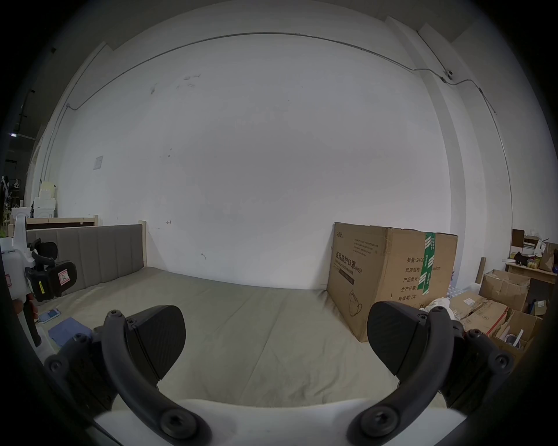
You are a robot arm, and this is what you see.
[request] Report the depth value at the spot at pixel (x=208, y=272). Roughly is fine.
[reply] 1138 millimetres.
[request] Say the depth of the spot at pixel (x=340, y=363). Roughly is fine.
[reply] 418 millimetres.
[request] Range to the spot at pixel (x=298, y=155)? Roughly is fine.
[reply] 1117 millimetres.
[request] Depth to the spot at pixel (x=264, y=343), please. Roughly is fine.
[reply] 536 millimetres.
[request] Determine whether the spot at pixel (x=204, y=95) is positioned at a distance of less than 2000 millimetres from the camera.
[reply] Yep.
